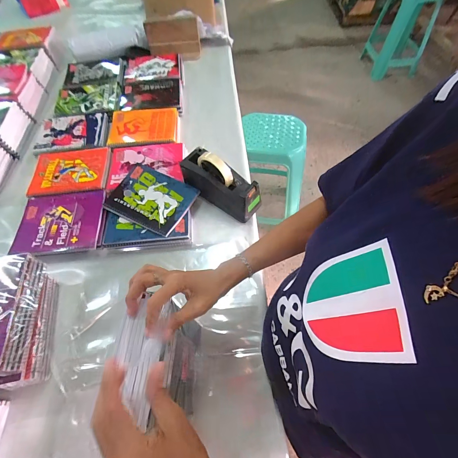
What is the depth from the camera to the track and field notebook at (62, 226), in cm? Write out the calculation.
Edge pixels: (8, 253), (102, 190)
Actual size across the view ≈ 27.0 cm
Apparent size = √((102 − 8)² + (253 − 190)²) = 113 px
Focal length ≈ 260 px
Distance from the camera = focal length × actual size ÷ apparent size = 260 × 27.0 ÷ 113 = 62.1 cm
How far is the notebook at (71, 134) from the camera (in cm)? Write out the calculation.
Edge pixels: (36, 137), (108, 128)
Actual size across the view ≈ 21.9 cm
Apparent size = √((108 − 36)² + (137 − 128)²) = 73 px
Distance from the camera = focal length × actual size ÷ apparent size = 260 × 21.9 ÷ 73 = 78.0 cm
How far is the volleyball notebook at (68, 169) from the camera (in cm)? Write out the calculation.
Edge pixels: (33, 175), (109, 167)
Actual size across the view ≈ 20.5 cm
Apparent size = √((109 − 33)² + (175 − 167)²) = 76 px
Distance from the camera = focal length × actual size ÷ apparent size = 260 × 20.5 ÷ 76 = 70.1 cm
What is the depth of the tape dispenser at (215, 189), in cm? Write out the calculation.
Edge pixels: (182, 159), (258, 209)
Actual size across the view ≈ 21.5 cm
Apparent size = √((258 − 182)² + (209 − 159)²) = 91 px
Distance from the camera = focal length × actual size ÷ apparent size = 260 × 21.5 ÷ 91 = 61.4 cm
